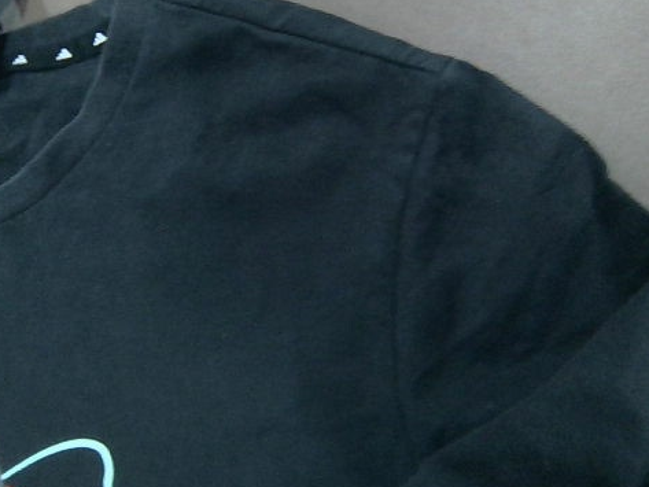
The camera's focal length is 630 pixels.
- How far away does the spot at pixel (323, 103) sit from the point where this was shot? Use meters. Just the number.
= 0.252
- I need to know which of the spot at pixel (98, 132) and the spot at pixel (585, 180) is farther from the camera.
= spot at pixel (98, 132)
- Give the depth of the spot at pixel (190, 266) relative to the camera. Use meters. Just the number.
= 0.256
